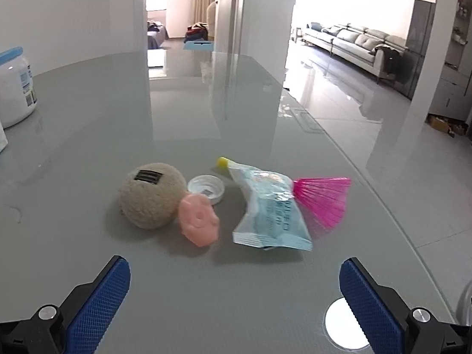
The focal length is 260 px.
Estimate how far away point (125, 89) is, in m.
0.55
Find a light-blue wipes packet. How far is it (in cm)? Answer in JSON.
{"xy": [269, 213], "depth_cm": 23.3}
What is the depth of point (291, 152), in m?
0.38
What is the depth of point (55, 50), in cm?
110.1
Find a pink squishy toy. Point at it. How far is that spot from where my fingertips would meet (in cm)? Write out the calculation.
Where the fingertips would meet: at (235, 253), depth ≈ 13.1 cm
Pink squishy toy: at (199, 221), depth ≈ 22.6 cm
Ahead = object depth − fingertip depth = 22.6 − 13.1 = 9.5 cm
Right of the fingertips ≈ -3.2 cm
Down from the fingertips ≈ -0.3 cm
Total distance = √(ahead² + right² + down²) = √(9.5² + (-3.2)² + (-0.3)²) = 10.0 cm
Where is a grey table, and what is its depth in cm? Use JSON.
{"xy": [218, 348], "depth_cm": 16.8}
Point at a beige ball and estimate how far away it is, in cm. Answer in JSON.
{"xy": [148, 195], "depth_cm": 23.0}
